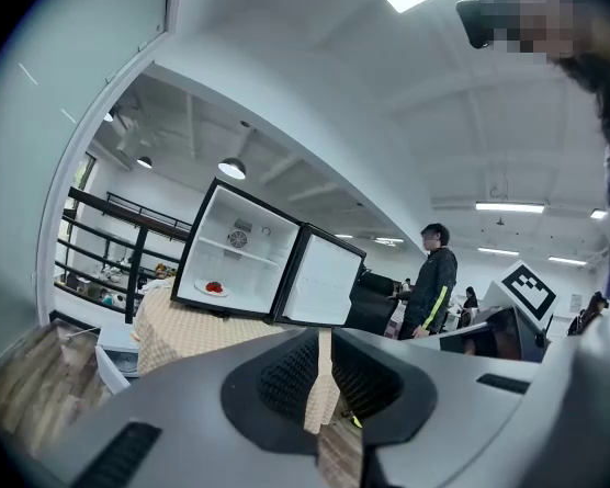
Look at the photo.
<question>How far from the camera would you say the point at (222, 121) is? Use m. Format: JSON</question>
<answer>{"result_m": 2.892}</answer>
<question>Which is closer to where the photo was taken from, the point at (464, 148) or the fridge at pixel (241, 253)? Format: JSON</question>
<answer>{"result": "fridge at pixel (241, 253)"}</answer>
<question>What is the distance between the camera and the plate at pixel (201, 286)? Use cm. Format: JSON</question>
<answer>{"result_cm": 64.7}</answer>
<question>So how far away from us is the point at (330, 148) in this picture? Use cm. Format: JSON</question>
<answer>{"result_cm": 177.4}</answer>
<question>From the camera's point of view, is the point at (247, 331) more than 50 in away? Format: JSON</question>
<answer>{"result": false}</answer>
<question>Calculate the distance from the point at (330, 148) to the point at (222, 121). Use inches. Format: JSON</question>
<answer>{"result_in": 109.0}</answer>
